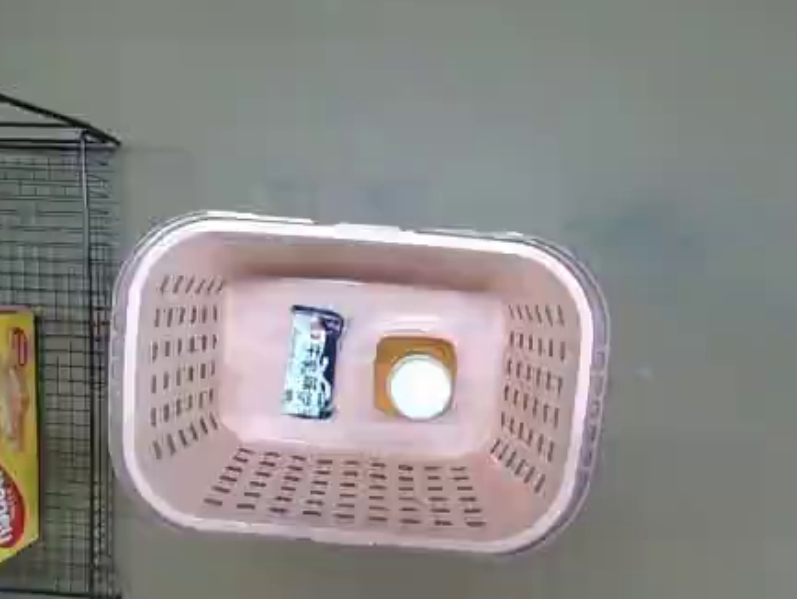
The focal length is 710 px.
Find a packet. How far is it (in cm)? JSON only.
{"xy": [309, 361], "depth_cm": 57.6}
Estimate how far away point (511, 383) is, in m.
0.571
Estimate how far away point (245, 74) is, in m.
0.571
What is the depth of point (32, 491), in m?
0.601
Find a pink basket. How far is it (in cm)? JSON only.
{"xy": [355, 504], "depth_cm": 50.2}
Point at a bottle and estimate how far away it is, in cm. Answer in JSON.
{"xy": [417, 386], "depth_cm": 43.6}
